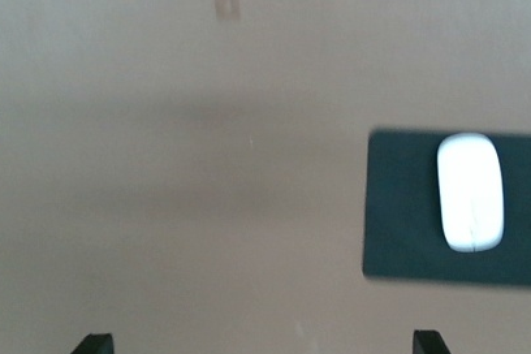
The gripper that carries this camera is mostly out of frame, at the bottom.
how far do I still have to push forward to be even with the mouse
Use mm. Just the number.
326
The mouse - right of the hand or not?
Yes
